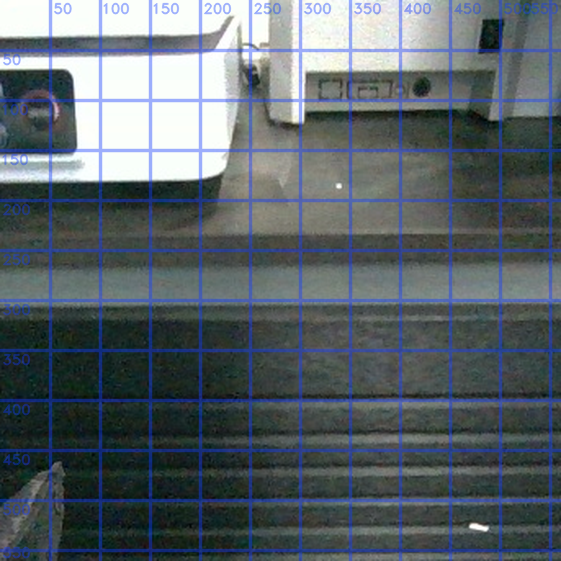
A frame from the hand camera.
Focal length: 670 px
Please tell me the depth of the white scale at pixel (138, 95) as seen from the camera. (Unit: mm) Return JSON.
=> {"answer_mm": 285}
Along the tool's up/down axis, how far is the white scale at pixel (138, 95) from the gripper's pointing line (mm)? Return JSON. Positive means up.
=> {"up_mm": 18}
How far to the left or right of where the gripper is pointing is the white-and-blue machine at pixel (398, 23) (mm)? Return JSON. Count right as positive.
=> {"right_mm": 70}
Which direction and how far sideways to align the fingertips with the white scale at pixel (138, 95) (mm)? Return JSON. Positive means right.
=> {"right_mm": -69}
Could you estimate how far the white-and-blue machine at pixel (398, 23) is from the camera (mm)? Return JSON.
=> {"answer_mm": 437}
